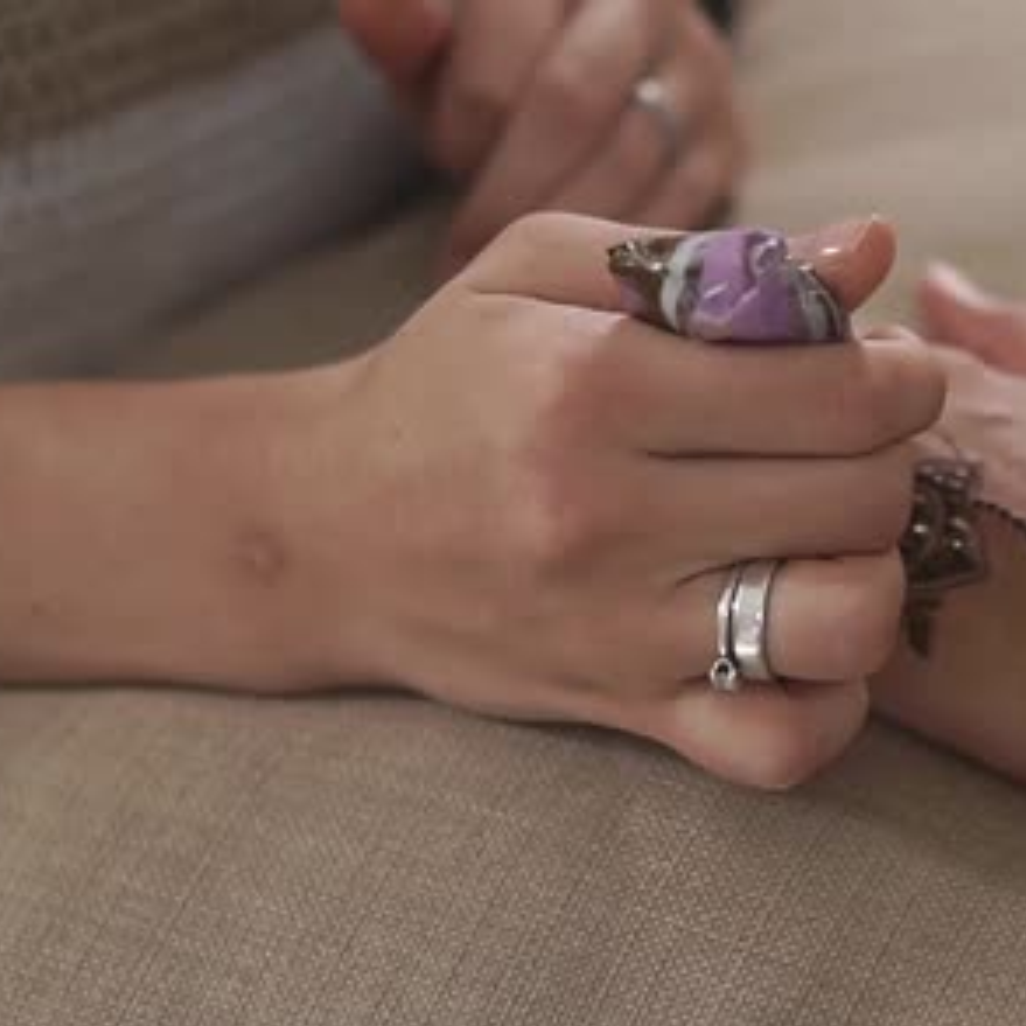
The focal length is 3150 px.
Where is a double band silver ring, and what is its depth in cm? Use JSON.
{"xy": [744, 628], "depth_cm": 48.0}
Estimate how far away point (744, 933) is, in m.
0.470
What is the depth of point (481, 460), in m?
0.486
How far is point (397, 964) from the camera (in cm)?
47.1
